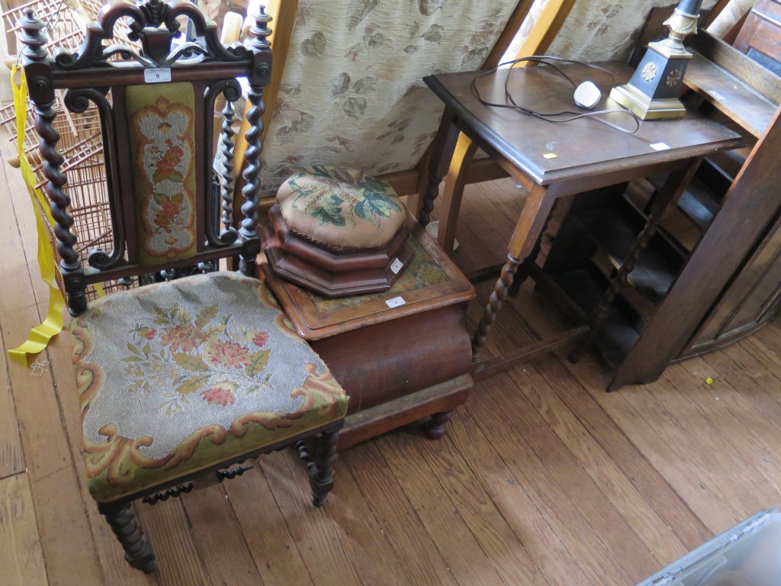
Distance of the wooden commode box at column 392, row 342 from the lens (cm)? 176.9 cm
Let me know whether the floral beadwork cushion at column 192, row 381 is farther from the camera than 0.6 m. yes
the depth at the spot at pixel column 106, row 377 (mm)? 1521 mm
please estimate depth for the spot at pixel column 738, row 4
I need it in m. 2.065 m
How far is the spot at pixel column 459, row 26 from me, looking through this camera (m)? 1.818 m
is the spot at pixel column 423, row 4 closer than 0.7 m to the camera no
